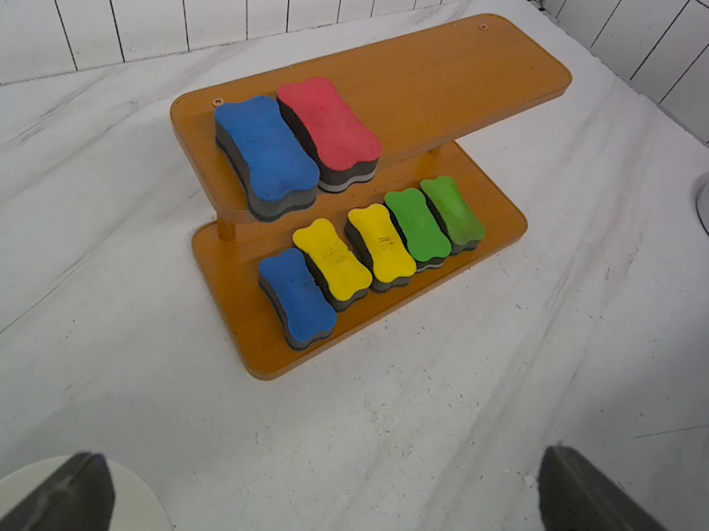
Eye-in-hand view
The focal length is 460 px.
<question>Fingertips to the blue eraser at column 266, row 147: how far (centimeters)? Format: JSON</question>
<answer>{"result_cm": 16.7}</answer>
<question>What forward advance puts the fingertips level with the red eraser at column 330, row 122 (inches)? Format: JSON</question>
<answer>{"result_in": 7.4}</answer>
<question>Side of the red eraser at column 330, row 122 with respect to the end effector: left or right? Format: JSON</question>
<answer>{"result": "right"}</answer>
